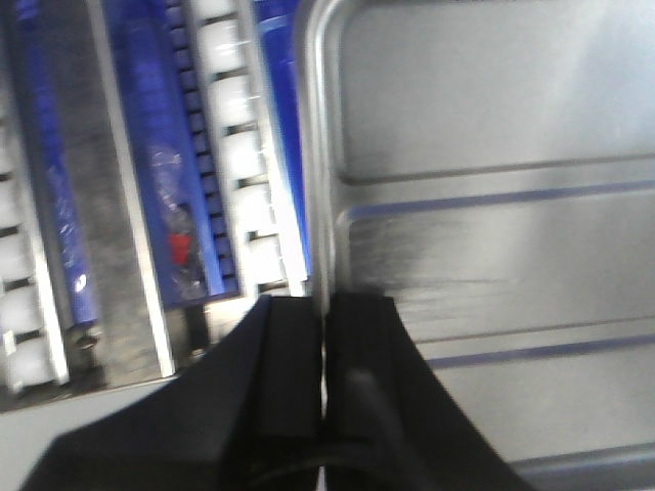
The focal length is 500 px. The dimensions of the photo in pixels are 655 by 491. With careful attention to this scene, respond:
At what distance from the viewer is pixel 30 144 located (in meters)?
0.30

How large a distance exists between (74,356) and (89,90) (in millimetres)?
155

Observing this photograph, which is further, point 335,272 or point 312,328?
point 335,272

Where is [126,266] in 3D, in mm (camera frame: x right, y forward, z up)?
(-105, 282, -25)

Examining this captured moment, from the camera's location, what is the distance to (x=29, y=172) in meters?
0.30

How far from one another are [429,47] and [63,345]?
0.906 feet

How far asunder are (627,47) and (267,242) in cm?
22.3

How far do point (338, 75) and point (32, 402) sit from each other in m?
0.28

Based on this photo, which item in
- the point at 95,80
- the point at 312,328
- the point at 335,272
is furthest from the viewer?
the point at 95,80

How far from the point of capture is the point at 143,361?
0.28 meters

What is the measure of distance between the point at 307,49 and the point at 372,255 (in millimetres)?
50

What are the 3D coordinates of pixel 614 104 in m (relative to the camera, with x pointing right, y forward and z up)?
(0.071, 0.121, 0.028)

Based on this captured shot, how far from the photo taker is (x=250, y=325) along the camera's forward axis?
95 millimetres

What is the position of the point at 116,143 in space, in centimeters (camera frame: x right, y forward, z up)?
(-11.4, 29.0, 4.5)

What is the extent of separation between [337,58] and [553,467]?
0.414ft

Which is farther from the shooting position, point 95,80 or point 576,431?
point 95,80

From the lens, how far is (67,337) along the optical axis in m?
0.30

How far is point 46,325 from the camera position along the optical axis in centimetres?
30.0

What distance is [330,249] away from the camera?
0.12m

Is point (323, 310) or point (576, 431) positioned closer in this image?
point (323, 310)

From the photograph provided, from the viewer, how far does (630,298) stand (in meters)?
0.14

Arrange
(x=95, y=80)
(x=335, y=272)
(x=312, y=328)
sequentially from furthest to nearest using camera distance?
1. (x=95, y=80)
2. (x=335, y=272)
3. (x=312, y=328)

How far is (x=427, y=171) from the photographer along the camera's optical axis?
4.76 inches
